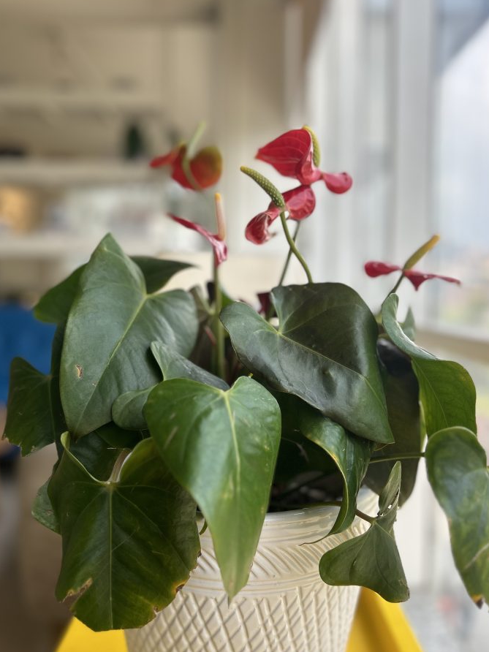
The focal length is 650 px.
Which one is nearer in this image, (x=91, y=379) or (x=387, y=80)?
(x=91, y=379)

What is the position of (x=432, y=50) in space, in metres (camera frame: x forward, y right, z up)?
(1.33, 0.39, 0.57)

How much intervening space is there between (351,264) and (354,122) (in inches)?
18.3

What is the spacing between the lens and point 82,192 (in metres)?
4.05

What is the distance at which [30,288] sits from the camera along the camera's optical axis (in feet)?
16.0

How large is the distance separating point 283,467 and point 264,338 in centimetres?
14

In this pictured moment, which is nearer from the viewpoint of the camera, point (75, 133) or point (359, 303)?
point (359, 303)

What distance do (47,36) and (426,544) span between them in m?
4.54

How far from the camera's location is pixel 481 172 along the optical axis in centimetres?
110

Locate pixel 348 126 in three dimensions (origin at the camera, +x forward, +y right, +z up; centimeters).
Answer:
(225, 36, 69)

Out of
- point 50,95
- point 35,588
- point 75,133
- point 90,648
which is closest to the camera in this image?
point 90,648

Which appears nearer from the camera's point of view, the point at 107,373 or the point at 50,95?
the point at 107,373

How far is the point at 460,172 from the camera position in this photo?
1.22 metres

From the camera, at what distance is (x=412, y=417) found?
18.5 inches

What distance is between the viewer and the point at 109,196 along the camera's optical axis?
402 centimetres

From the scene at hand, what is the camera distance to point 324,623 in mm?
476

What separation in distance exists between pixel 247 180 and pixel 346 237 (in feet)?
4.86

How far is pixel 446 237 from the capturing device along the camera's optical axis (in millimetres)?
1295

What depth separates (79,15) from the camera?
3677 millimetres

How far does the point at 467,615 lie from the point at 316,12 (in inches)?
76.2

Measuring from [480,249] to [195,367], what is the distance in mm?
829

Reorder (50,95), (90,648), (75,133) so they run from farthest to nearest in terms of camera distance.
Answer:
(75,133), (50,95), (90,648)

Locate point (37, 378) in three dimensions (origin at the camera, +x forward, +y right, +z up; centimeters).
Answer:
(48, -15, -4)
